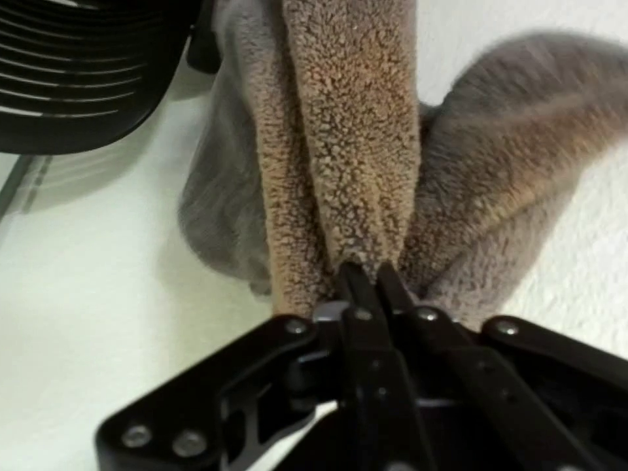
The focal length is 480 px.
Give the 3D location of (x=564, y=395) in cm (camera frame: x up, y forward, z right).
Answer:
(-3.6, 11.2, 5.6)

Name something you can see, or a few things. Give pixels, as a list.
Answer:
- towel [352,131]

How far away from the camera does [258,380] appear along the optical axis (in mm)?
102

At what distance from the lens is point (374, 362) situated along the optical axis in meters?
0.099

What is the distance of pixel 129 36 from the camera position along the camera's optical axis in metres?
0.663

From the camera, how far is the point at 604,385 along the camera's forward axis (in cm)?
10.4

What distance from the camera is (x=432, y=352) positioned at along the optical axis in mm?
112

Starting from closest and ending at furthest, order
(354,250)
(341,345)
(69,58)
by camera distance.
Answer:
(341,345) < (354,250) < (69,58)

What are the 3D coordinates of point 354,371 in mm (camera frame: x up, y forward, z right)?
(-27, 97, 8)

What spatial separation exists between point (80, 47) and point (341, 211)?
2.009 ft

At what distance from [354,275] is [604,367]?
0.072 meters

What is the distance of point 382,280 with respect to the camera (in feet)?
0.506

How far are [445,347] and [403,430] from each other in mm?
37

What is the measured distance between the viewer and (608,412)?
104 millimetres

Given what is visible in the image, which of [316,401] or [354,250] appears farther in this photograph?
[354,250]

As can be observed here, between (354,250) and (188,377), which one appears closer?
(188,377)

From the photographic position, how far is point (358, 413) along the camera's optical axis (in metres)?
0.084

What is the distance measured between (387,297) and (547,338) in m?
0.043
